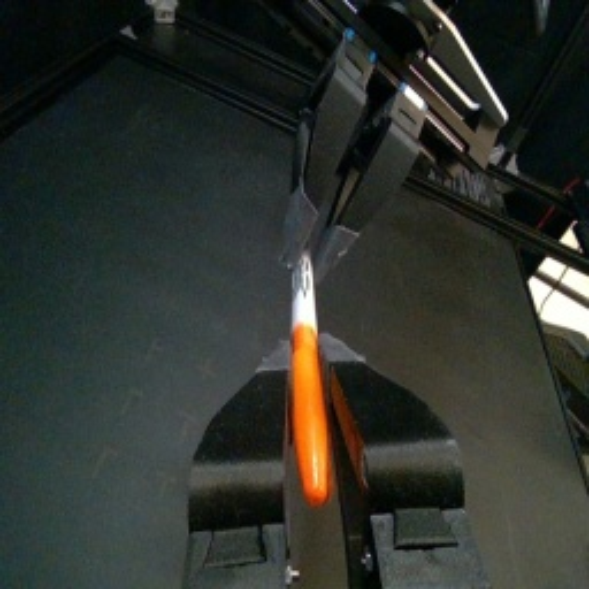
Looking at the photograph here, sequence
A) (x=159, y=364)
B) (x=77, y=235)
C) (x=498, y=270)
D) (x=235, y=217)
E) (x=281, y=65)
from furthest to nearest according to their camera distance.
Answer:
(x=281, y=65) > (x=498, y=270) > (x=235, y=217) > (x=77, y=235) > (x=159, y=364)

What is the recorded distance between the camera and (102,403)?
0.302 m

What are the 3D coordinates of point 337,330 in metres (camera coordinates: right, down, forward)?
(0.050, 0.027, 0.420)

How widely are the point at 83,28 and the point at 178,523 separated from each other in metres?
0.581

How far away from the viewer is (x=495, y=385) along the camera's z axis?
0.448 m

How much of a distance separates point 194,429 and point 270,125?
1.452 feet

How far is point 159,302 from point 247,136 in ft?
0.980

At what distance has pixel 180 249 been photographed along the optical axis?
0.417m

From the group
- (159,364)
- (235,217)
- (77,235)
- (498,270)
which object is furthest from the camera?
(498,270)

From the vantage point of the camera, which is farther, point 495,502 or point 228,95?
point 228,95

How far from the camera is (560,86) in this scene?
0.689 m

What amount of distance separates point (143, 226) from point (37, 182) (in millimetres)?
124

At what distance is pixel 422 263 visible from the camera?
53.7cm

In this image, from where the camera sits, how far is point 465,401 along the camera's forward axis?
42.0cm

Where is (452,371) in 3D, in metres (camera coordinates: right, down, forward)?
(0.193, 0.067, 0.439)

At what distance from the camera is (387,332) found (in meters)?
0.442

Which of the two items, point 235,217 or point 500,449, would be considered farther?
point 235,217

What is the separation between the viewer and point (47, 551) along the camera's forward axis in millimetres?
241

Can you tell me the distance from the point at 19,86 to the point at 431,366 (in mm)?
596

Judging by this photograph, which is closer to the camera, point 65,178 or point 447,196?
point 65,178

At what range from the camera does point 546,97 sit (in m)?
0.691

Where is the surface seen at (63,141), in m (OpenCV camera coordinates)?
(-0.296, -0.151, 0.457)

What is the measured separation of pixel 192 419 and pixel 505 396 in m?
0.373
